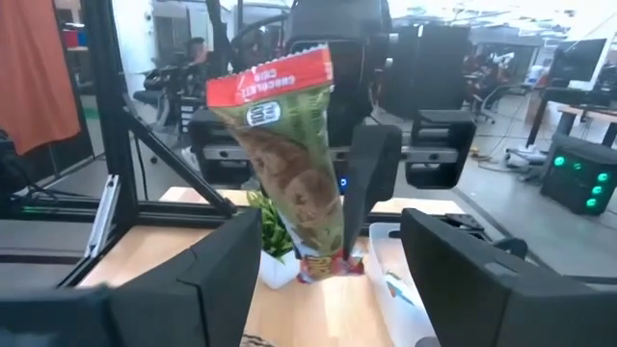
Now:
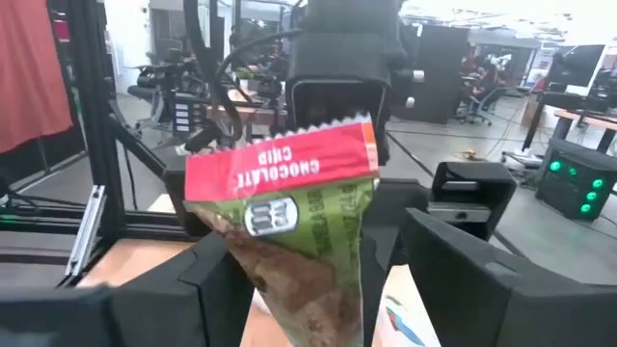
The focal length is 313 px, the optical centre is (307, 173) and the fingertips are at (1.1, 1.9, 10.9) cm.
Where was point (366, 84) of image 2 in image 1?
[349, 43]
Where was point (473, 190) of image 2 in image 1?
[446, 137]
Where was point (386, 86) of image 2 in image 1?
[365, 45]
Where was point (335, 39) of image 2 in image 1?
[325, 10]
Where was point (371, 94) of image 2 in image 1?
[354, 53]
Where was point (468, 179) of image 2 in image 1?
[440, 126]
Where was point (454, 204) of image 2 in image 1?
[428, 147]
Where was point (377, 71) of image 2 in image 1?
[358, 33]
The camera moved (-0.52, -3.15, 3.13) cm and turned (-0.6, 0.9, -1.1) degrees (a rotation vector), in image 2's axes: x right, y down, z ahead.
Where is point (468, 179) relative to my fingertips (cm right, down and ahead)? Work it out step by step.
In image 1: (440, 126)
Lens distortion: small
Corrected for the turn = (440, 126) rotated by (0.6, -0.9, 1.1) degrees = (435, 125)
Parallax in y = 125 - 179 = -54 px
Pixels from centre = 125 - 173 = -48 px
Depth = (focal length * move down - pixels from centre * move ahead) / parallax = (313 * (-3.15) - (-48) * 3.13) / (-54) = (-985.95 - (-150.24)) / (-54) = -835.71 / (-54) = 15.5 cm
Right of the camera = (x - centre x) * depth / focal length = (468 - 307) * 15.5 / 313 = 8.0 cm
Down from the camera = (y - centre y) * depth / focal length = (179 - 173) * 15.5 / 313 = 0.3 cm
Offset = (right, down, depth) - fingertips = (8.0, 0.3, 15.5) - (1.1, 1.9, 10.9) = (6.9, -1.6, 4.6) cm
Would the fingertips close on that exact spot? no
